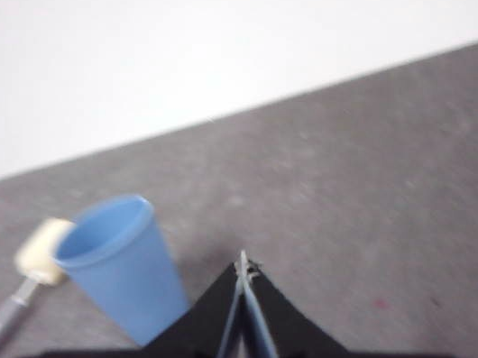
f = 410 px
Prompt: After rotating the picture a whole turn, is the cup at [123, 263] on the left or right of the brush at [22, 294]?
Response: right

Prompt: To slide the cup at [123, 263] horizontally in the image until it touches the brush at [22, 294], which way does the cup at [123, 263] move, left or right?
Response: left

